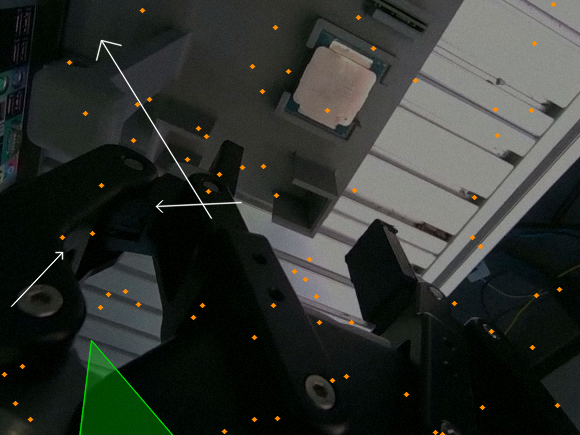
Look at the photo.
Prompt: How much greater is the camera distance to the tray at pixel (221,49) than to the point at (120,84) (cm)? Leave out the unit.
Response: 9.6

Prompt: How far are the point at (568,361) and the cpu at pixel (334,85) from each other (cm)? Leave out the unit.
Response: 183.9

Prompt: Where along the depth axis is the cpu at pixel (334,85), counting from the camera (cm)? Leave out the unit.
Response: 24.9

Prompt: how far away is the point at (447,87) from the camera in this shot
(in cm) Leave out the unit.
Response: 27.0

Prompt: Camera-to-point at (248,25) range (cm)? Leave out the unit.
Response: 24.5

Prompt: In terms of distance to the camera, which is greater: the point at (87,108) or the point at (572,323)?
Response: point at (572,323)

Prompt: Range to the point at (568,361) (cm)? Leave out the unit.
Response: 158.7

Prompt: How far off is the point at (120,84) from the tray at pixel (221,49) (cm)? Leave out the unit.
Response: 11.3

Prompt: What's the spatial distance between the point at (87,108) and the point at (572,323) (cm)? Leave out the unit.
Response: 183.9

